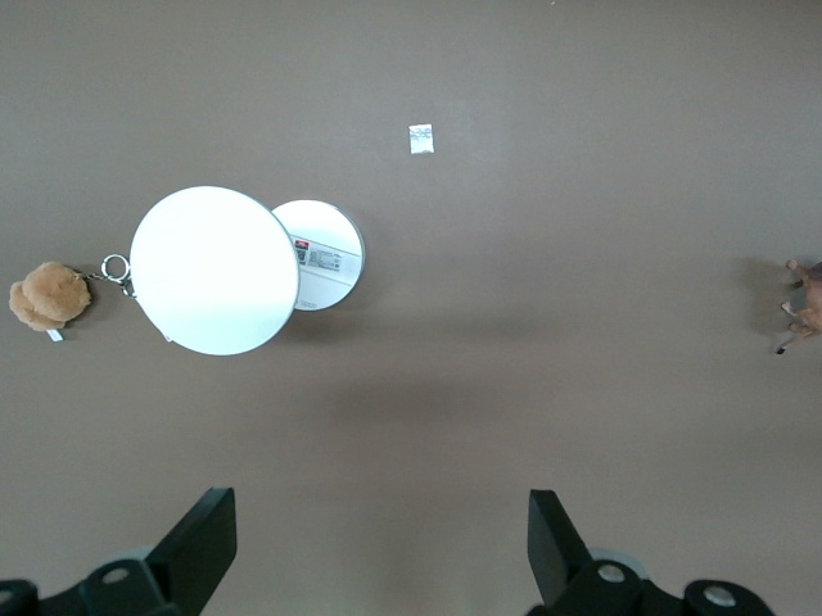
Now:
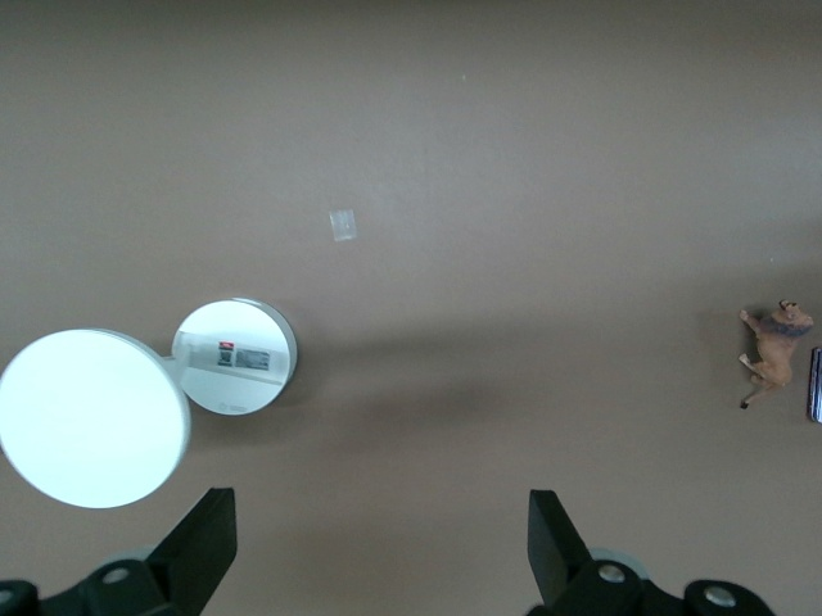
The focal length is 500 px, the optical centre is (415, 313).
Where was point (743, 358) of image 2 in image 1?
[785, 306]
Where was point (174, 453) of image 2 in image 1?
[285, 313]
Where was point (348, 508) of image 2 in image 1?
[397, 412]
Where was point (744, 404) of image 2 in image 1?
[781, 350]
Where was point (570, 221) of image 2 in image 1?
[638, 156]
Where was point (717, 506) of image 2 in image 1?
[740, 443]
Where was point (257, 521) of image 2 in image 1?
[311, 416]
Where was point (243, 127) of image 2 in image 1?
[334, 34]
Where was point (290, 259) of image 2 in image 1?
[367, 169]
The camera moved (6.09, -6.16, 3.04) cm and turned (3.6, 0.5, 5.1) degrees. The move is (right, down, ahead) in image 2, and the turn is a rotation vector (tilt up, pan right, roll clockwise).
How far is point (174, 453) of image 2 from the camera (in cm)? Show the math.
Match in image 1: (285, 313)
Lens distortion: small
Corrected for the turn = (285, 313) rotated by (-3.6, -0.5, -5.1) degrees = (282, 356)
Shift in x = 282 − 174 = 108 px
Pixels from centre = 282 − 415 = -133 px
Depth = (focal length × move right − pixels from centre × move ahead) / shift = (500 × 6.09 − (-133) × 3.04) / 108 = (3045 − (-404.32)) / 108 = 3449.32 / 108 = 31.9 cm
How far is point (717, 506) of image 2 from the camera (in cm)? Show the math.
Match in image 1: (740, 443)
Lens distortion: small
Corrected for the turn = (740, 443) rotated by (-3.6, -0.5, -5.1) degrees = (751, 446)
Shift in y = 446 − 506 = -60 px
Pixels from centre = 446 − 313 = 133 px
Depth = (focal length × move down − pixels from centre × move ahead) / shift = (500 × (-6.16) − 133 × 3.04) / (-60) = (-3080 − 404.32) / (-60) = -3484.32 / (-60) = 58.1 cm
